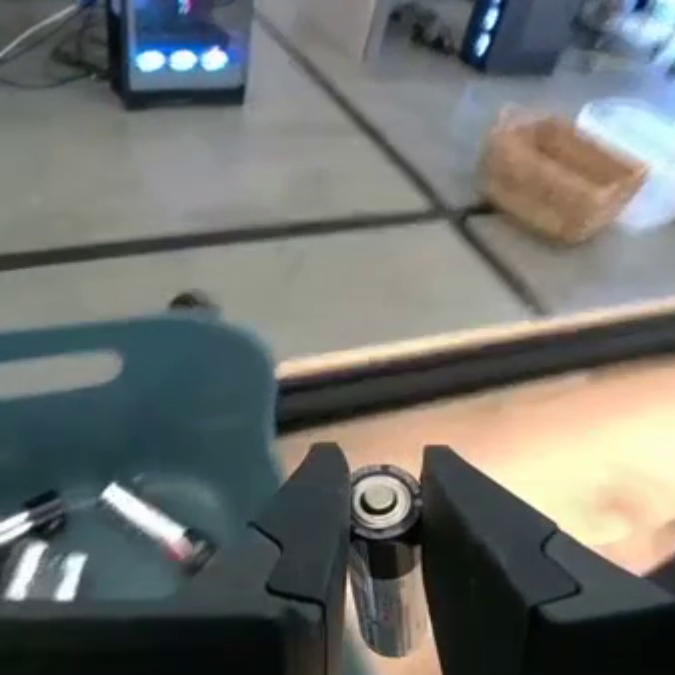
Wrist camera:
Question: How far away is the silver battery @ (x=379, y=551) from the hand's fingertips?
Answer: Close to 0.5 inches.

